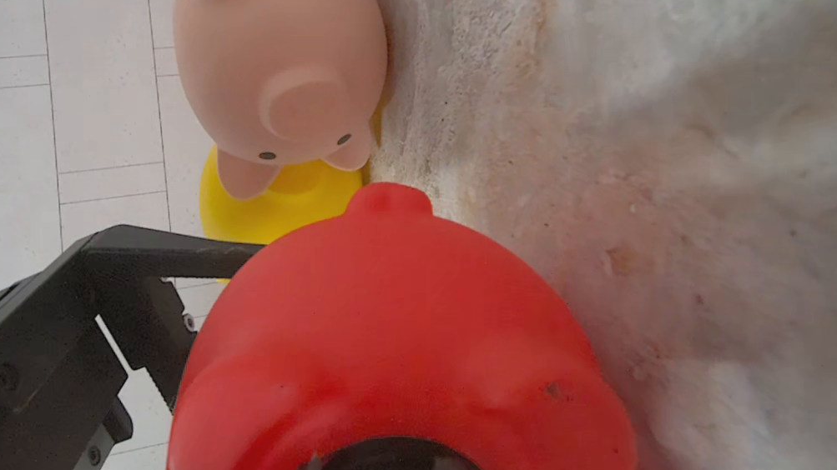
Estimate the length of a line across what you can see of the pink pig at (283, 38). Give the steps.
Real span ~ 9.4 cm
Edges: (177, 67), (380, 13)
Span in the image = sqrt((380 - 177)**2 + (67 - 13)**2) = 210 px
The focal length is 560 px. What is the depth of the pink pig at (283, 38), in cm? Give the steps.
Depth = focal length * real span / span in the image = 560 * 9.4 / 210 = 25.1 cm
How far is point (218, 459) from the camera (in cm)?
9.7
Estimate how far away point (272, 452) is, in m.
0.094
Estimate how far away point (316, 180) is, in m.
0.311
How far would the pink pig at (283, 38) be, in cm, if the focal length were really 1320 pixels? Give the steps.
Depth = focal length * real span / span in the image = 1320 * 9.4 / 210 = 59.1 cm
